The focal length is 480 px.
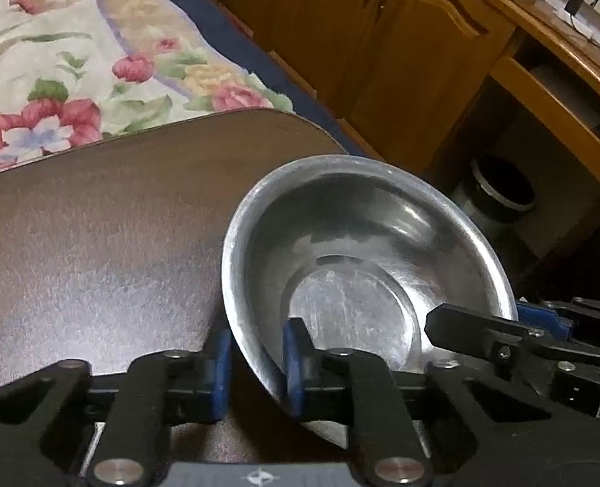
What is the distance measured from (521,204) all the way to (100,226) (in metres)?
1.322

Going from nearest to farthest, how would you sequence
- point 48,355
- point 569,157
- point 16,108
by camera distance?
point 48,355 → point 16,108 → point 569,157

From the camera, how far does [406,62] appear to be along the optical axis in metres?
1.164

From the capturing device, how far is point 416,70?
45.33 inches

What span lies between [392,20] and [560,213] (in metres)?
0.758

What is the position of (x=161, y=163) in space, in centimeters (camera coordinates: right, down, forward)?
(-6.9, -4.0, 23.0)

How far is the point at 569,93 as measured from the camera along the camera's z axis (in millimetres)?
947

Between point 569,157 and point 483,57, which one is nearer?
point 483,57

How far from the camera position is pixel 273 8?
1.453 metres

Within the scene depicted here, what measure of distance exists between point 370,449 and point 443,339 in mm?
136

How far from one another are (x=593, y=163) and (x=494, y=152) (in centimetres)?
50.2

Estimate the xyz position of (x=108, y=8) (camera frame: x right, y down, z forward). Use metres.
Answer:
(-0.358, -0.448, 0.772)

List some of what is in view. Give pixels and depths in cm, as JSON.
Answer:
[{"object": "brown table", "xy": [2, 263], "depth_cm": 16.7}]

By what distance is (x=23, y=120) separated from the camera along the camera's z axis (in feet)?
1.808

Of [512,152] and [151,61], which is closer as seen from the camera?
[151,61]

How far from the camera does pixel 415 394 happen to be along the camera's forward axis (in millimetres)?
97

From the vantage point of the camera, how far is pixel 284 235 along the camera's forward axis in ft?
0.666

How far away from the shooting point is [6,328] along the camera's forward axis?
0.504ft
